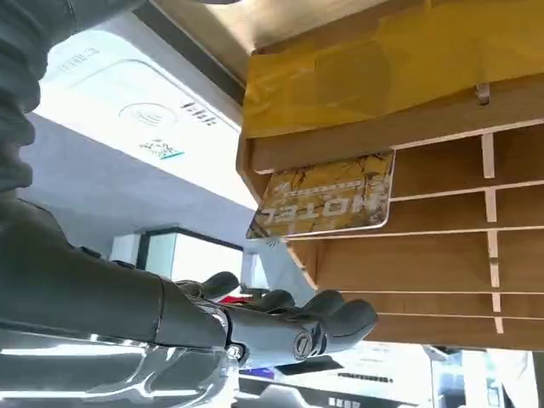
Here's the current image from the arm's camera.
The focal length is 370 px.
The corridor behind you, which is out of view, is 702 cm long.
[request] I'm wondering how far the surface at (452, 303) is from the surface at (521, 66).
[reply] 0.14m.
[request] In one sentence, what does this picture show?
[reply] It shows a dark robotic hand close to a brown slotted rack with a hotel card at its edge.
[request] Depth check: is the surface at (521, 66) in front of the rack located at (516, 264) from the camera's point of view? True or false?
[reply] True.
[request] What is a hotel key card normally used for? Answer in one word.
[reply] Unlocking
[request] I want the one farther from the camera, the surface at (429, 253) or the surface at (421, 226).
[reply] The surface at (429, 253).
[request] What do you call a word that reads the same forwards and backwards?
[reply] A palindrome
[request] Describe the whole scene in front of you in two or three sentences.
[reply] A dark robotic hand reaches in from the left, near a brown rack divided into slots, with a patterned card by its edge. A strip of yellow material covers part of the rack. Behind them is a bright white panel with a wireless-style symbol, along with other blurry, brightly lit things.
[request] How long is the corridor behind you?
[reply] The corridor is 702 cm long.
